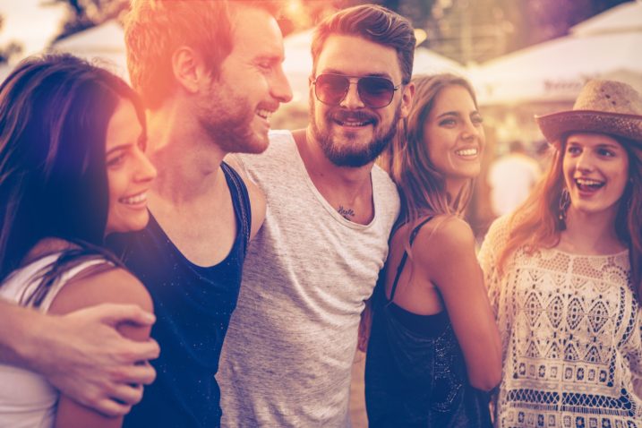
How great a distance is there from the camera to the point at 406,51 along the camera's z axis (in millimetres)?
2605

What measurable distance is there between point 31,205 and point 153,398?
64cm

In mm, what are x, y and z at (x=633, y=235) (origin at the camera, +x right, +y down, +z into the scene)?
(1471, 103, 2707)

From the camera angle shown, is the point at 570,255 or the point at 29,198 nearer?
the point at 29,198

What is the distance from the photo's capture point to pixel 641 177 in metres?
2.73

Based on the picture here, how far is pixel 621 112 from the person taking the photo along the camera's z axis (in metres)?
2.69

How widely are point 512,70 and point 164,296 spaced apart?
8.44m

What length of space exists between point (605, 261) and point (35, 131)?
2.42 metres

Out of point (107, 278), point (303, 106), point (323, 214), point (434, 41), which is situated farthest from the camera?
point (434, 41)

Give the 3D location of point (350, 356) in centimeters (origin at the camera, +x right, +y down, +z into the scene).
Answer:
(13, 62, 250)

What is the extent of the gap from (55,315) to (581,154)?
2.41 meters

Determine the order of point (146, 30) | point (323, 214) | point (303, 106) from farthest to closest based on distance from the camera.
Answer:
point (303, 106) > point (323, 214) > point (146, 30)

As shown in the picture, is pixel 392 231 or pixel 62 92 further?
pixel 392 231

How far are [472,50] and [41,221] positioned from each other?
887 inches

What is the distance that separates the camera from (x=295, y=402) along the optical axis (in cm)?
227

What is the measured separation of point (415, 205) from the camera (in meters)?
2.63

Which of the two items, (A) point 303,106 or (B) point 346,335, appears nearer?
(B) point 346,335

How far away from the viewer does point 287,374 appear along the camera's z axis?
2258mm

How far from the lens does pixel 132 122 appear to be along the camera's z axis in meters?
1.49

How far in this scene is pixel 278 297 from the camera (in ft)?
7.35

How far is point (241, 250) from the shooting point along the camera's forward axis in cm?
195

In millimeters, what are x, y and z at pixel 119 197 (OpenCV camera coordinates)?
(-514, -42, 1468)

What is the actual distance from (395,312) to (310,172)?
71cm
